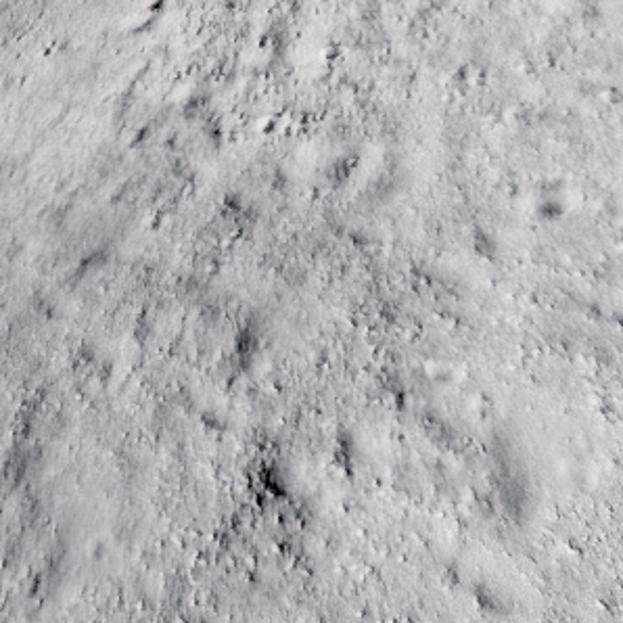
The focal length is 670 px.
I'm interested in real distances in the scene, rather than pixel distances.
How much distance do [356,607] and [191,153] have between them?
31.5 ft

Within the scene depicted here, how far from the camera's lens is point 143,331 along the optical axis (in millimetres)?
11562

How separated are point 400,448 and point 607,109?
24.2ft

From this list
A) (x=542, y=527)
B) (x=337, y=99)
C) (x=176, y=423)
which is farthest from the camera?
(x=337, y=99)

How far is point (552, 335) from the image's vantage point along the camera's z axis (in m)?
10.2

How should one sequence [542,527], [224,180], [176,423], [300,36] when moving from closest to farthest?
[542,527], [176,423], [224,180], [300,36]

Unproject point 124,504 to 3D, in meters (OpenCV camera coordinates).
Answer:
(-2.70, 2.67, 9.61)

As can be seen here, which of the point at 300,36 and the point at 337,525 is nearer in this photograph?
the point at 337,525

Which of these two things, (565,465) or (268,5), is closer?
(565,465)

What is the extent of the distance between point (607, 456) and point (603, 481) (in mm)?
326

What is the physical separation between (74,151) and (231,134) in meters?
3.98

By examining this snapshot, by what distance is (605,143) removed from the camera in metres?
12.1

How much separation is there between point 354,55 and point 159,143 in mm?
5002

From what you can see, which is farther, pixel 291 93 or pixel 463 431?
pixel 291 93

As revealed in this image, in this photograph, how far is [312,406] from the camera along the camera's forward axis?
10.2 m

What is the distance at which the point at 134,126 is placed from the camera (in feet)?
50.5

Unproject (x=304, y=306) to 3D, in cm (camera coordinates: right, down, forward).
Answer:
(-20, -15, 1139)

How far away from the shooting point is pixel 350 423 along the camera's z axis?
997 centimetres

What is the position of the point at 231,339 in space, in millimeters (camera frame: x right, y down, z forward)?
(-1395, 417, 11181)

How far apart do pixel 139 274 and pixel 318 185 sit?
12.8ft

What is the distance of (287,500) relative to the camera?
9410 mm

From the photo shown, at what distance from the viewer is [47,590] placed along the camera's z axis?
8930 mm

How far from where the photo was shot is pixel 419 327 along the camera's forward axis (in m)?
10.8
